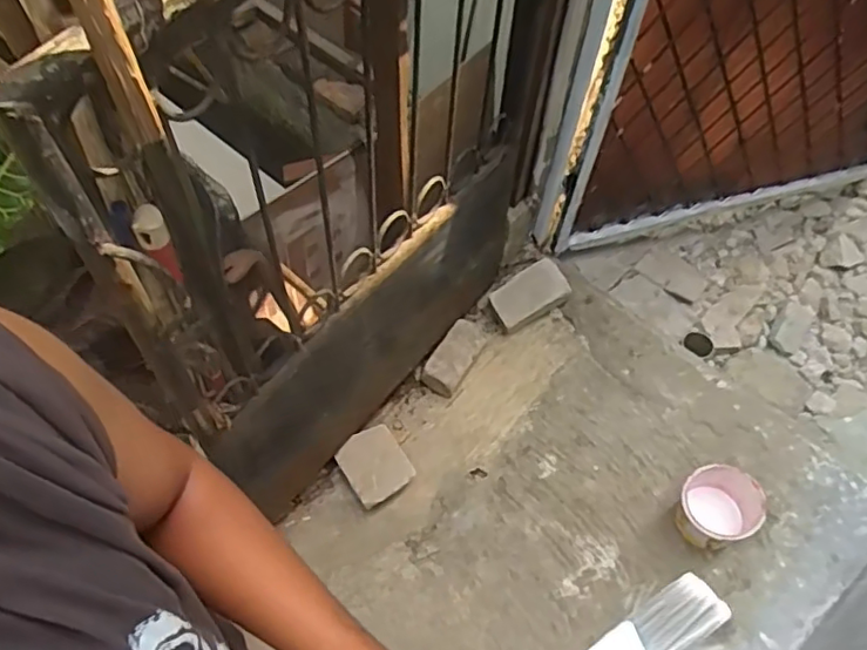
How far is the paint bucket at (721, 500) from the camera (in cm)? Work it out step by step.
Edges: (676, 509), (766, 509)
Actual size ≈ 20.3 cm
Size in pixels = 766 - 676 = 90 px
Focal length ≈ 670 px
Depth = focal length × actual size / size in pixels = 670 × 20.3 / 90 = 151.1 cm
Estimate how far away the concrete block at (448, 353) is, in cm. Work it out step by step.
Edges: (474, 322), (431, 391)
Actual size ≈ 21.1 cm
Size in pixels = √((474 - 431)² + (391 - 322)²) = 81 px
Depth = focal length × actual size / size in pixels = 670 × 21.1 / 81 = 174.5 cm
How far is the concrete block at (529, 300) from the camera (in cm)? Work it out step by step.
Edges: (494, 315), (563, 274)
Actual size ≈ 21.6 cm
Size in pixels = √((563 - 494)² + (315 - 274)²) = 80 px
Depth = focal length × actual size / size in pixels = 670 × 21.6 / 80 = 180.9 cm
